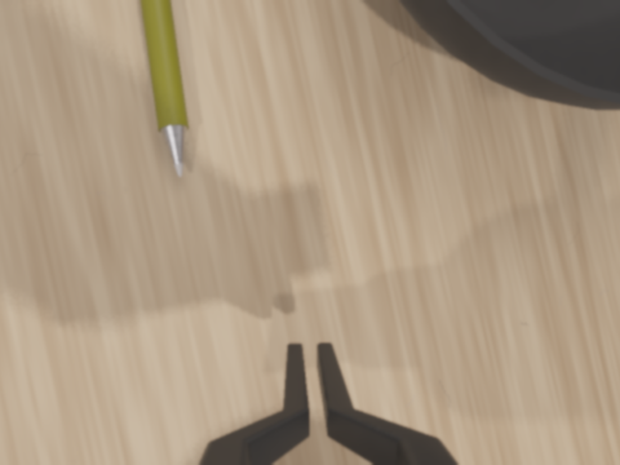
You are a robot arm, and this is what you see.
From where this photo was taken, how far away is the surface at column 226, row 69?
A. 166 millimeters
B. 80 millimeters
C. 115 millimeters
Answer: A. 166 millimeters
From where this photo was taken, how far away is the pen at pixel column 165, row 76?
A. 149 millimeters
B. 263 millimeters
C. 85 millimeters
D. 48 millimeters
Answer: A. 149 millimeters
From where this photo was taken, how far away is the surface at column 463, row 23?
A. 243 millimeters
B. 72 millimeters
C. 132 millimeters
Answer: C. 132 millimeters
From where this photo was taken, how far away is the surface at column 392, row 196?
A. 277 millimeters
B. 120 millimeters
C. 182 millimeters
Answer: C. 182 millimeters
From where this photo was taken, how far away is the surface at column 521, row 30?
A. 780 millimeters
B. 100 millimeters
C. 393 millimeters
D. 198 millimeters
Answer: D. 198 millimeters
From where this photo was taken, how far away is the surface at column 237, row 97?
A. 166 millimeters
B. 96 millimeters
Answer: A. 166 millimeters
